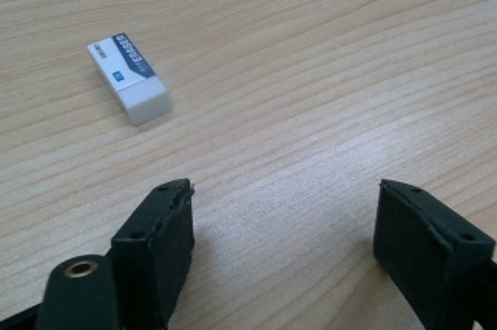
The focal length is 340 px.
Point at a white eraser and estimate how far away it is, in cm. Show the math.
Pixel: (139, 88)
Opposite edges: (111, 89), (149, 65)
Apparent size = √((149 − 111)² + (89 − 65)²) = 45 px
Physical size ≈ 1.8 cm
Depth = focal length × physical size ÷ apparent size = 340 × 1.8 ÷ 45 = 13.6 cm
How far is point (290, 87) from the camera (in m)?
0.143
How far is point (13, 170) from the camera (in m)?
0.122
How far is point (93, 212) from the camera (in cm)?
11.3
